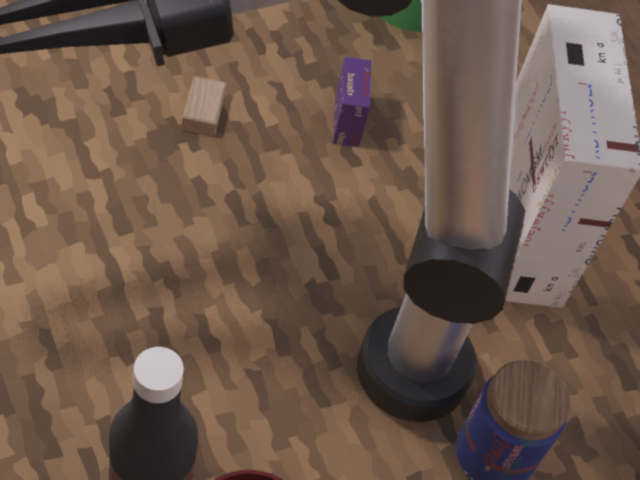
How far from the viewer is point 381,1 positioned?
2.879 ft

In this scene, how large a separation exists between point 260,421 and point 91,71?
408mm

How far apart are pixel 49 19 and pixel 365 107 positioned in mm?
342

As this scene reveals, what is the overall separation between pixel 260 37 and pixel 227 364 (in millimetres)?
388

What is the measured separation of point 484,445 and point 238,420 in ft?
0.659

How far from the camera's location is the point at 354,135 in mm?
1137

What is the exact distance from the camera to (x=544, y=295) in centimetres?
106.1

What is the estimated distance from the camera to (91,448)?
932 mm

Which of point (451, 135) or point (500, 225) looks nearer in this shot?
point (451, 135)

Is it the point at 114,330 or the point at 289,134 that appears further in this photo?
the point at 289,134

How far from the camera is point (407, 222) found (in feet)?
3.634

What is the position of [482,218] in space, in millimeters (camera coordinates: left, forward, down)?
(-110, 795, -14)

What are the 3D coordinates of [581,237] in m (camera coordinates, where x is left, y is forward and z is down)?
(-0.219, 0.988, -0.002)

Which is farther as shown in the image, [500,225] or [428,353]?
[428,353]

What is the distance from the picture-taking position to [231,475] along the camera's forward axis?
85.5 centimetres

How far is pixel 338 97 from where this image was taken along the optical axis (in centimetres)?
114.8

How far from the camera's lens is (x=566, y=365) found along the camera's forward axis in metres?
1.041
